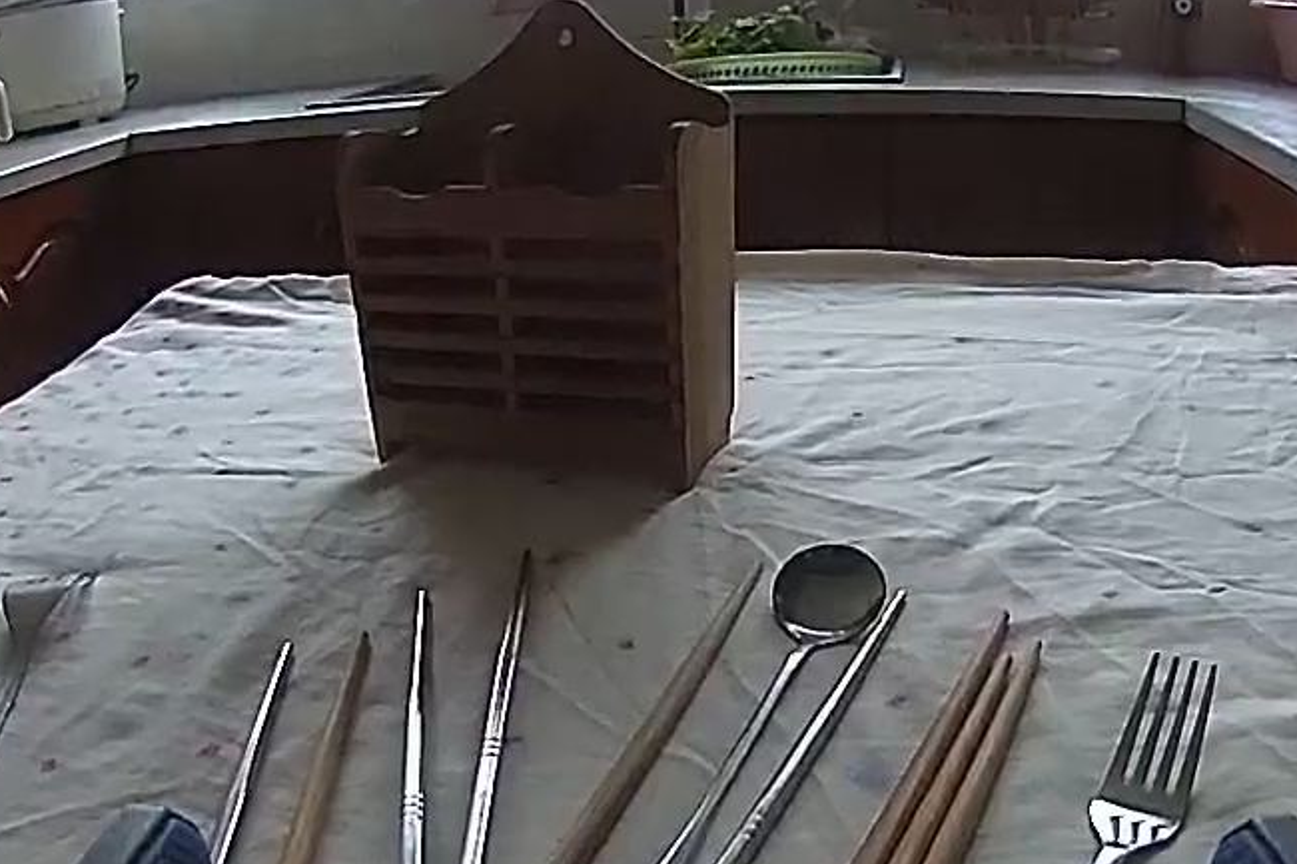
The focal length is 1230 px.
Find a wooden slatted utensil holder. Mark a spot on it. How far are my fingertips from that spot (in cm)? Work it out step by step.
Where the fingertips would meet: pixel (710, 805), depth ~ 12.9 cm
Wooden slatted utensil holder: pixel (535, 246), depth ~ 45.7 cm
Ahead = object depth - fingertip depth = 45.7 - 12.9 = 32.8 cm
Right of the fingertips ~ -6.3 cm
Down from the fingertips ~ -11.9 cm
Total distance = sqrt(ahead**2 + right**2 + down**2) = sqrt(32.8**2 + (-6.3)**2 + (-11.9)**2) = 35.5 cm
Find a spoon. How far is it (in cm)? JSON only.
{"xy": [825, 589], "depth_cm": 37.3}
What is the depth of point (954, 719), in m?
0.32
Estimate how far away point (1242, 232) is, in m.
1.12
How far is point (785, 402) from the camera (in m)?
0.56
